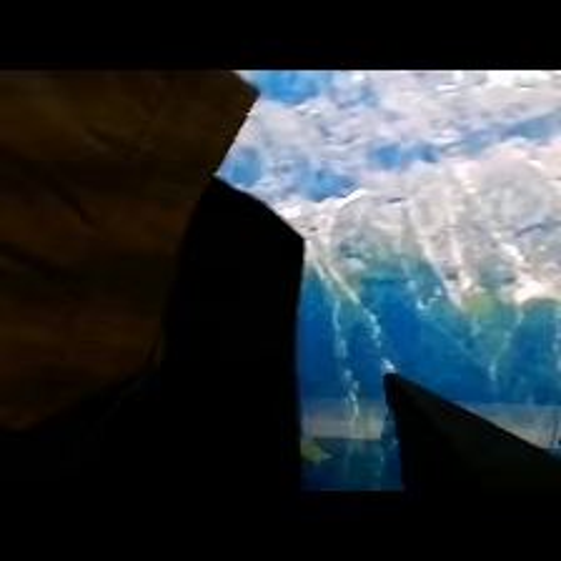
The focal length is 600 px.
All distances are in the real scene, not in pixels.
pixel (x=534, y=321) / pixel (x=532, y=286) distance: 2.1 cm
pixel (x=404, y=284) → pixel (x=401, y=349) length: 4.1 cm
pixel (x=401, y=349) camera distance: 37.5 cm
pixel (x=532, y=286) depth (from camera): 35.1 cm
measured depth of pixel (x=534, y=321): 35.4 cm
